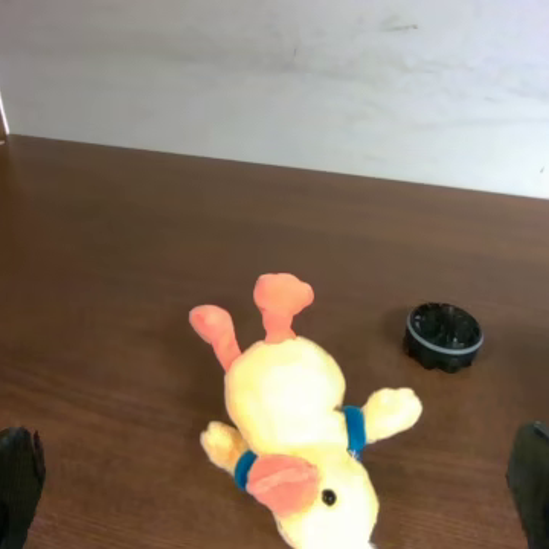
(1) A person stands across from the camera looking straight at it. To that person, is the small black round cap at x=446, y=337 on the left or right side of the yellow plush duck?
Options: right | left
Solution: left
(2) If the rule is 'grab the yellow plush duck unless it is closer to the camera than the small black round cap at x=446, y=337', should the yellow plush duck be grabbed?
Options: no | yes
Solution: no
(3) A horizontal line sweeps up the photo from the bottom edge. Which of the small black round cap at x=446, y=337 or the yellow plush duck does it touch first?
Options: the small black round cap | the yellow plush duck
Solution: the yellow plush duck
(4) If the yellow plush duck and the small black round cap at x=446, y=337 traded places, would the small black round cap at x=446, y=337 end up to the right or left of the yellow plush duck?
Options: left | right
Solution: left
